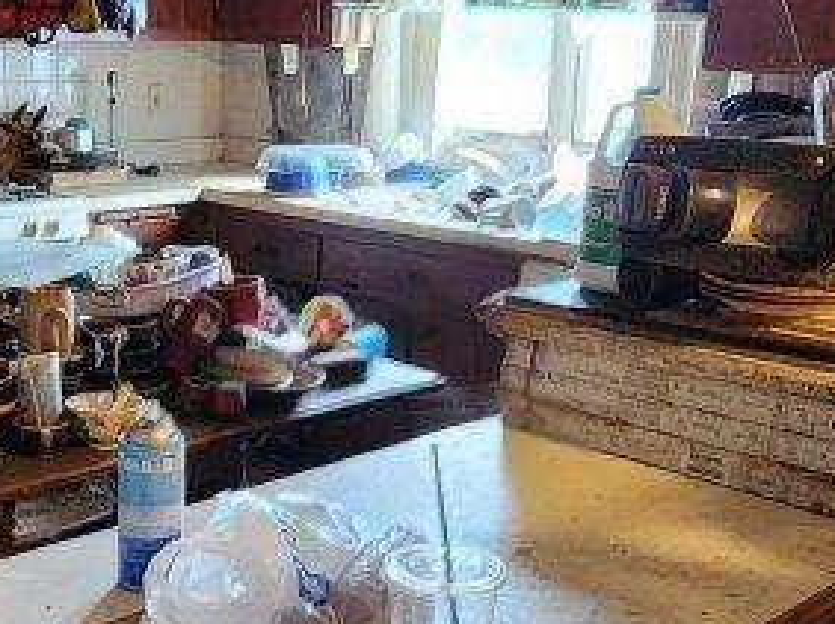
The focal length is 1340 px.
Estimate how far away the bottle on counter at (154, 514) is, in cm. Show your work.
Opposite edges: (142, 412), (140, 592)
Actual size ≈ 20.5 cm
Size in the image = √((142 - 140)² + (592 - 412)²) = 180 px
Depth = focal length × actual size / size in the image = 1340 × 20.5 / 180 = 152.6 cm
